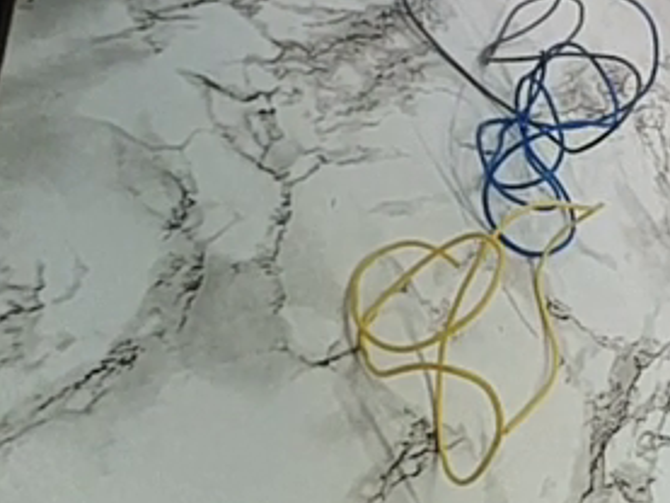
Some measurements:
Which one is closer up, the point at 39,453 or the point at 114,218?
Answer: That's the point at 39,453.
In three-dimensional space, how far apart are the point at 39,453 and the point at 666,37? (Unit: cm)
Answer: roughly 47.3 cm
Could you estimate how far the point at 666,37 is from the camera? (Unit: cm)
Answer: I'd say 50.1 cm.
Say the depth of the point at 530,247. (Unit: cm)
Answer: I'd estimate 31.1 cm.
